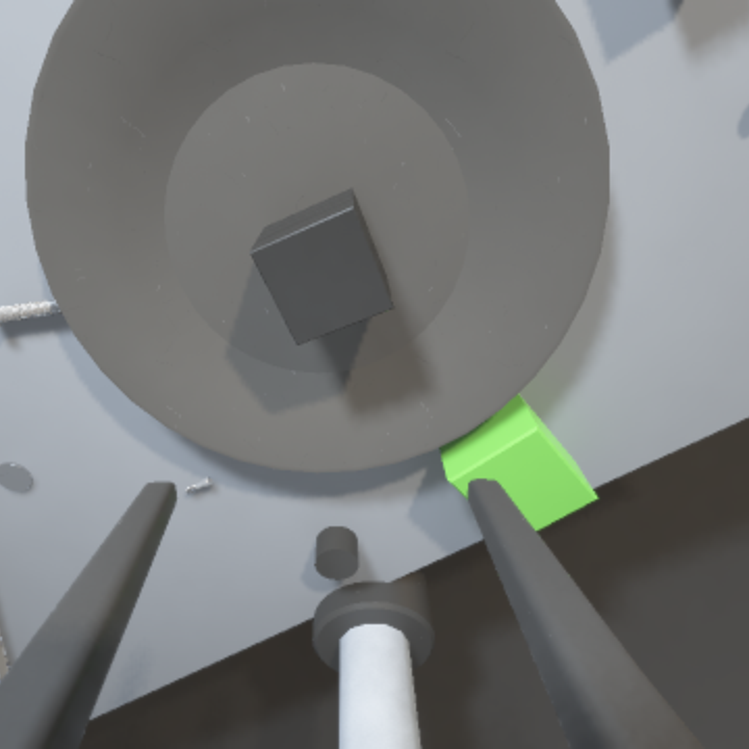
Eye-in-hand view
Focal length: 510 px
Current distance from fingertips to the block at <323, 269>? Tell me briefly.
My estimate: 11 centimetres.
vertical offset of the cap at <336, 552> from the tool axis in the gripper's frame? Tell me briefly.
Estimate: 16 centimetres down.
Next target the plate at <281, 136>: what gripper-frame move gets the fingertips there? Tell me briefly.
Estimate: 2 centimetres left, 8 centimetres up and 15 centimetres forward.
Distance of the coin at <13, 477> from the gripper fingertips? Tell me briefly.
approx 29 centimetres
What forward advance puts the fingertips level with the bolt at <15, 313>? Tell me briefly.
Approximately 16 centimetres.
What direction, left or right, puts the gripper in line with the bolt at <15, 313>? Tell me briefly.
Left!
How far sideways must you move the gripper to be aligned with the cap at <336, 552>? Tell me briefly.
1 centimetre right, approximately.
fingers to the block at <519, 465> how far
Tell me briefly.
Looks like 18 centimetres.
